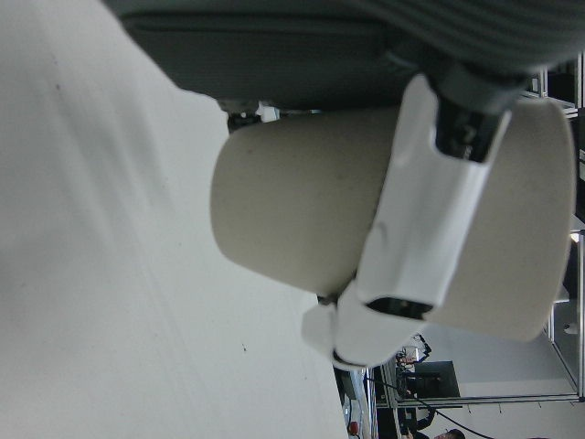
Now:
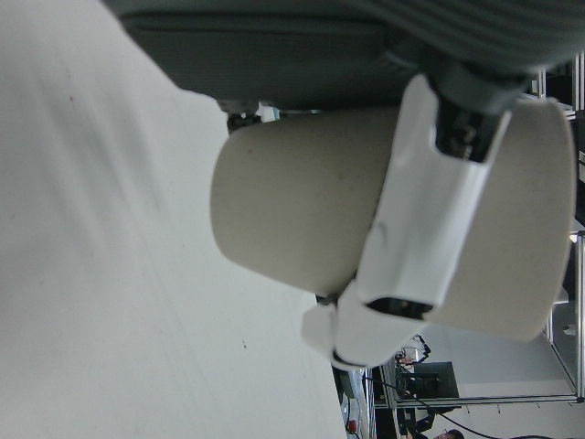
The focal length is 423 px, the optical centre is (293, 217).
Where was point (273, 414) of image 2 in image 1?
[274, 418]
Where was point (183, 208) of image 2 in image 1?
[180, 206]
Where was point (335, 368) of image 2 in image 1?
[336, 368]
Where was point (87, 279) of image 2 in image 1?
[76, 280]
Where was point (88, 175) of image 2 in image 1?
[78, 170]
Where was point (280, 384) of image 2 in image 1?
[280, 387]
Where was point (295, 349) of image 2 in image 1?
[296, 351]
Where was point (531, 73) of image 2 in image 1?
on the gripper
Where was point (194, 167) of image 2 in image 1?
[191, 164]
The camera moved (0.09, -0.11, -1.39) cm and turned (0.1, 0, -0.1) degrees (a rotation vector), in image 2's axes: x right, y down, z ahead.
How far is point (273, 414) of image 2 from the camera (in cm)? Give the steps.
Match in image 1: (274, 418)
Lens distortion: small
Corrected for the turn = (274, 418) rotated by (-0.1, 0, 0.1) degrees = (274, 419)
Disparity in y = 419 - 414 = 5 px, too small to triangulate
Depth: about 49.6 cm
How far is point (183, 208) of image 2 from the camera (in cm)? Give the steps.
Match in image 1: (180, 206)
Lens distortion: small
Corrected for the turn = (180, 206) rotated by (-0.1, 0, 0.1) degrees = (180, 207)
Disparity in x = 180 - 183 = -3 px, too small to triangulate
Depth: about 36.1 cm
